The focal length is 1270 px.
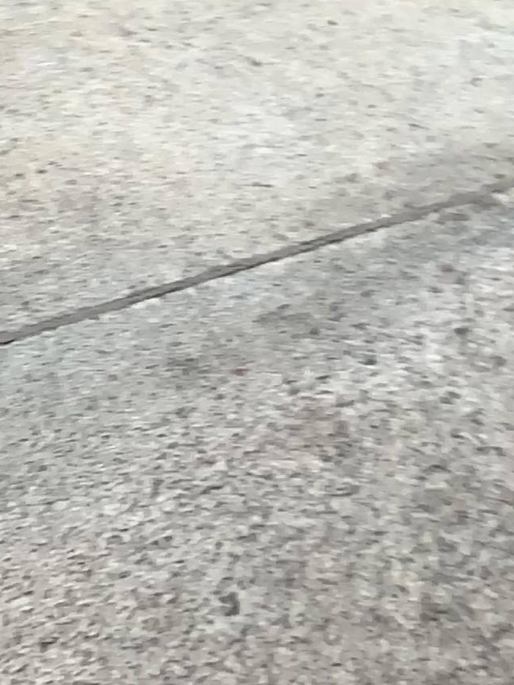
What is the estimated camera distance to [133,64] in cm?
284

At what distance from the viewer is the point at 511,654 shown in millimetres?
1646

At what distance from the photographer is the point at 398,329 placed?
2139 millimetres

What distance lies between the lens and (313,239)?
233 centimetres

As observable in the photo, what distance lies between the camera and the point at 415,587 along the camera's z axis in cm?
173

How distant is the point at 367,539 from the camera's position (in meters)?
1.79

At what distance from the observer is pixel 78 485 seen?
187cm

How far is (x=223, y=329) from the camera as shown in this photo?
214cm

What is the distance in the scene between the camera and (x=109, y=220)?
93.8 inches
